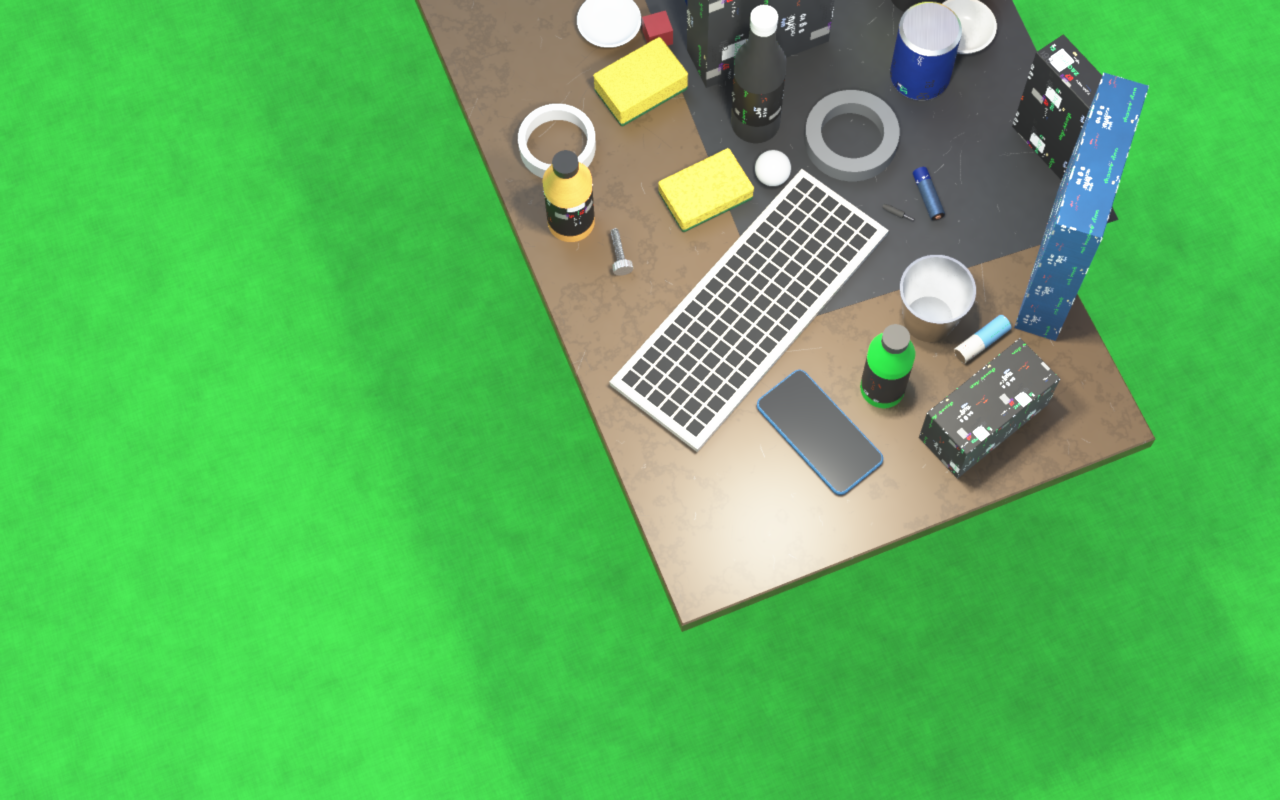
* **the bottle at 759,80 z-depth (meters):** 2.26
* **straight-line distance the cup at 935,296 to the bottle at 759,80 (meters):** 0.33
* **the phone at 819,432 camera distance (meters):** 2.25
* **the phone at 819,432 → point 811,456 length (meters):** 0.03
